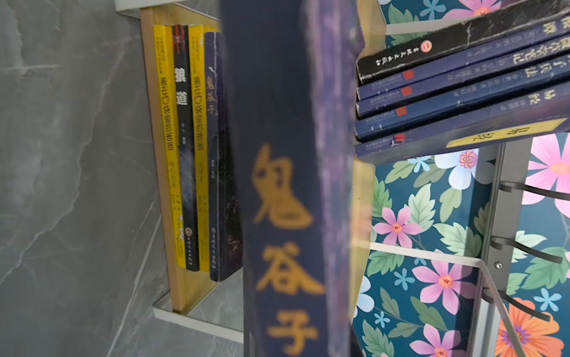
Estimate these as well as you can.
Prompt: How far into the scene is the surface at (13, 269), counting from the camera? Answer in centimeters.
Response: 21.0 centimeters

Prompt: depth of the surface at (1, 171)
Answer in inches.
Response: 7.7 inches

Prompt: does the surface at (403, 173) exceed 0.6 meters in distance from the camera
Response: no

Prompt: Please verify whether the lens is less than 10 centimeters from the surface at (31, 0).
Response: no

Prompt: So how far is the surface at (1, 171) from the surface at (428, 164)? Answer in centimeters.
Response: 46.9 centimeters

